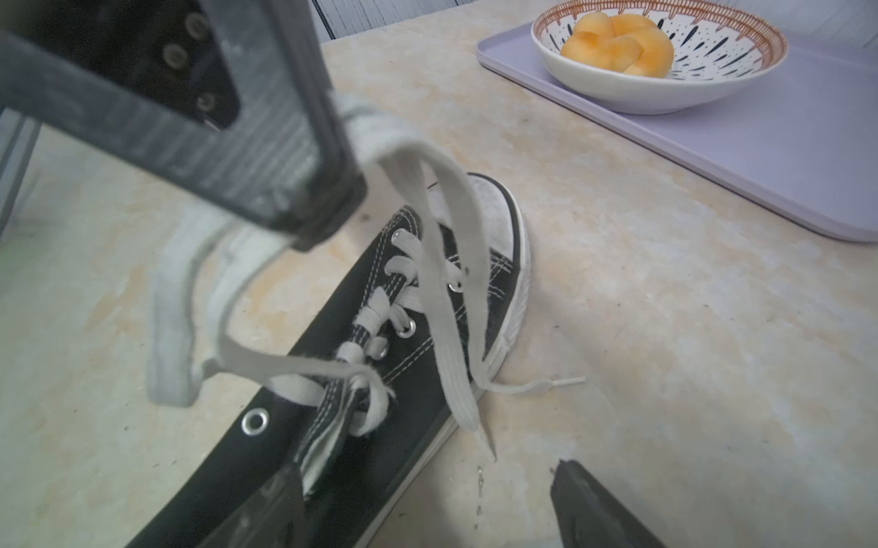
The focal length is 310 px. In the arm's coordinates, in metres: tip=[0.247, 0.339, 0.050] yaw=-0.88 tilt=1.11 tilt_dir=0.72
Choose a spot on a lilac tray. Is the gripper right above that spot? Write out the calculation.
Lilac tray: at (782, 141)
Going straight down, the gripper lands at: (441, 483)
Gap right in the picture: about 0.255 m
Gap up in the picture: about 0.203 m
Picture right, in the arm's axes = (cos(yaw), sin(yaw)) = (cos(-0.88), sin(-0.88)) = (0.637, -0.771)
Picture up, in the arm's axes = (-sin(yaw), cos(yaw)) = (0.771, 0.637)
Move = gap right * picture right + gap up * picture up = 0.255 * (0.637, -0.771) + 0.203 * (0.771, 0.637) = (0.319, -0.067) m
Goal = tip + move = (0.247, 0.339) + (0.319, -0.067) = (0.566, 0.272) m
Distance to move = sqrt(0.319^2 + (-0.067)^2) = 0.326 m
Lined up (within 0.02 m)? 0.326 >= 0.02, so no
